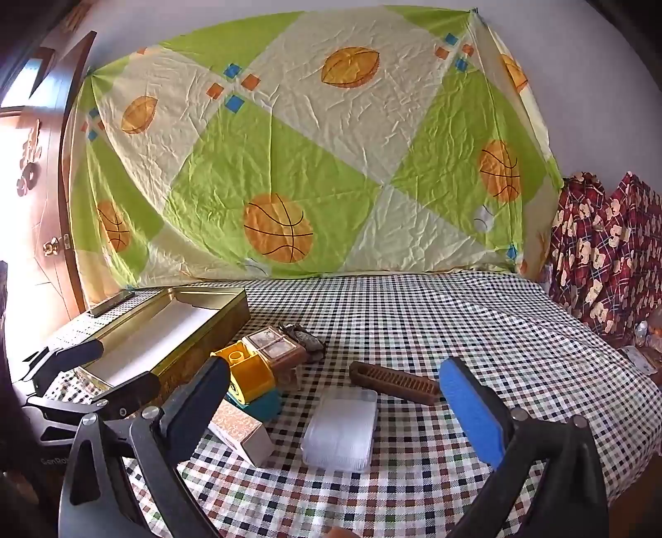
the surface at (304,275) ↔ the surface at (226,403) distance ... 0.428 m
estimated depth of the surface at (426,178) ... 0.500 m
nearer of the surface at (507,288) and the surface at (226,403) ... The surface at (226,403)
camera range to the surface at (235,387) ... 0.183 m
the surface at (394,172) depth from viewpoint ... 0.499 m
